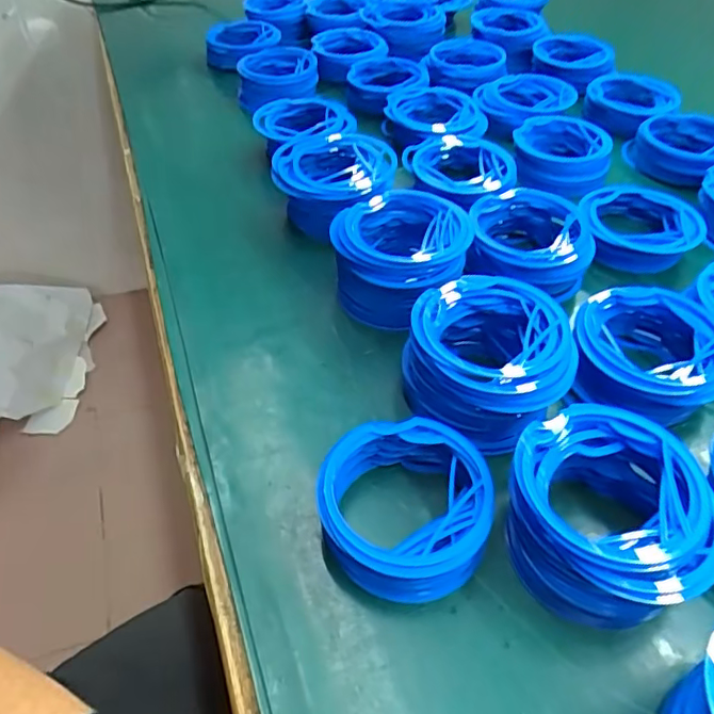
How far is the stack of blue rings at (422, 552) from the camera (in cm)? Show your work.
Endpoints: (411, 417), (411, 604)
Real size ~ 10.9 cm
Apparent size = 604 - 417 = 187 px
Focal length ~ 600 px
Distance from the camera = focal length * real size / apparent size = 600 * 10.9 / 187 = 35.0 cm
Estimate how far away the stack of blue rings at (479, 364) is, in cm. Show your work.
Endpoints: (490, 276), (490, 454)
Real size ~ 12.1 cm
Apparent size = 454 - 276 = 178 px
Distance from the camera = focal length * real size / apparent size = 600 * 12.1 / 178 = 40.8 cm
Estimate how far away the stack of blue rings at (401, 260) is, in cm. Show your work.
Endpoints: (329, 235), (474, 235)
Real size ~ 11.6 cm
Apparent size = 474 - 329 = 145 px
Distance from the camera = focal length * real size / apparent size = 600 * 11.6 / 145 = 48.0 cm
